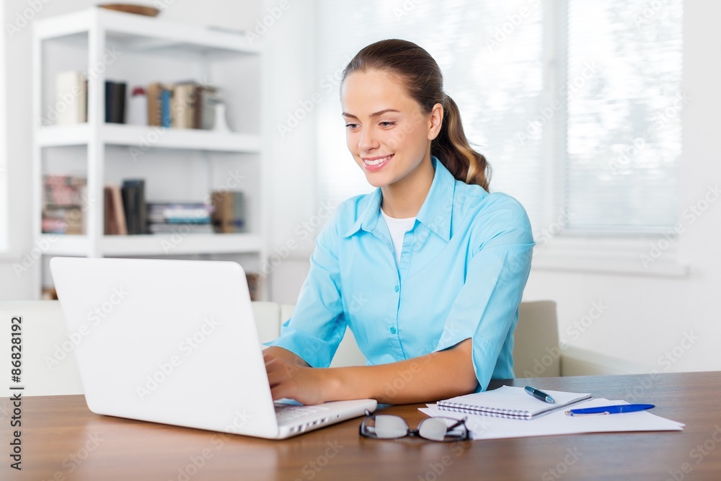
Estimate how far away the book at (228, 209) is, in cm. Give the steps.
Opposite edges: (228, 190), (228, 233)
Physical size across the line of sight ≈ 22.7 cm
Size in pixels = 233 - 190 = 43 px
Focal length ≈ 800 px
Distance = focal length · physical size / size in pixels = 800 · 22.7 / 43 = 422.3 cm
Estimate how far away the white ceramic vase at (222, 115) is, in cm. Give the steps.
Opposite edges: (218, 102), (223, 132)
Physical size across the line of sight ≈ 15.7 cm
Size in pixels = √((223 - 218)² + (132 - 102)²) = 30 px
Distance = focal length · physical size / size in pixels = 800 · 15.7 / 30 = 418.7 cm
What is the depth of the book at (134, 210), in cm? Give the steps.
Opposite edges: (132, 179), (136, 234)
Physical size across the line of sight ≈ 26.0 cm
Size in pixels = √((136 - 132)² + (234 - 179)²) = 55 px
Distance = focal length · physical size / size in pixels = 800 · 26.0 / 55 = 378.2 cm
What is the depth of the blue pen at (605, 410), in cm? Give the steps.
Opposite edges: (566, 413), (655, 406)
Physical size across the line of sight ≈ 12.7 cm
Size in pixels = √((655 - 566)² + (413 - 406)²) = 89 px
Distance = focal length · physical size / size in pixels = 800 · 12.7 / 89 = 114.2 cm
